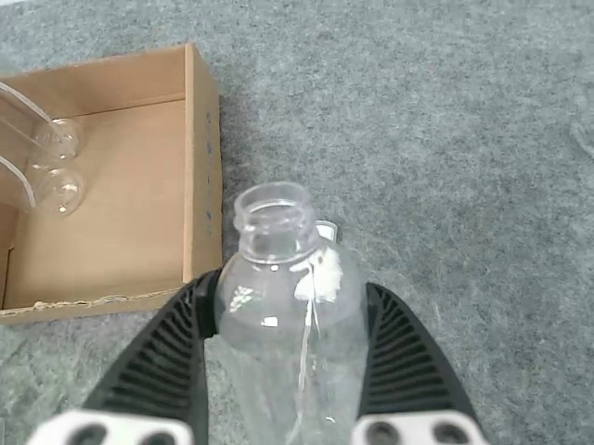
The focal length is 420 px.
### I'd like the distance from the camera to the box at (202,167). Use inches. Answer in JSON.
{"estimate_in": 10.1}

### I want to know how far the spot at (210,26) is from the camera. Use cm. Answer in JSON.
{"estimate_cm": 35.9}

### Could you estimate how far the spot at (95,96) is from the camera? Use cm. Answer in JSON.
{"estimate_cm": 31.8}

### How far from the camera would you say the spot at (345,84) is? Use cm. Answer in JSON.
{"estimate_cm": 31.8}

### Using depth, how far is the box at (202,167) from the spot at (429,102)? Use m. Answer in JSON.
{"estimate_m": 0.167}

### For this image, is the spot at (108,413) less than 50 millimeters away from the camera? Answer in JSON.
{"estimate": false}

